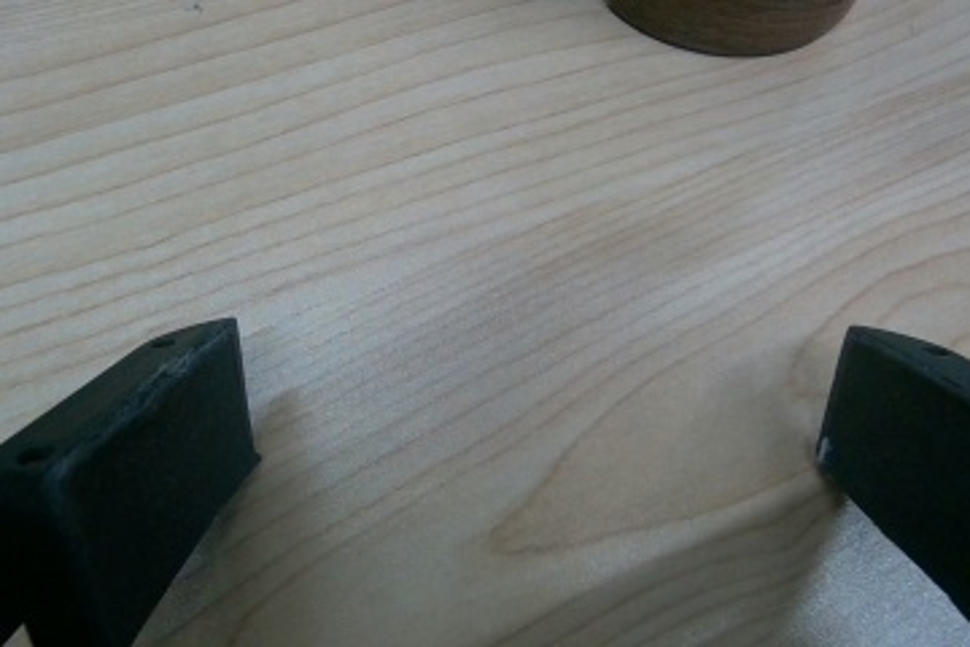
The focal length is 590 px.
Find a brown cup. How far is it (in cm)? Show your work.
Position in the image: (728, 28)
Endpoints: (637, 28), (831, 28)
Span in pixels = 831 - 637 = 194 px
Real span ≈ 4.4 cm
Depth = focal length × real span / span in pixels = 590 × 4.4 / 194 = 13.4 cm
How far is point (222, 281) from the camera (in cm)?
10.7
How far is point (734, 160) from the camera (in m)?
0.121
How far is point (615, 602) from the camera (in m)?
0.085
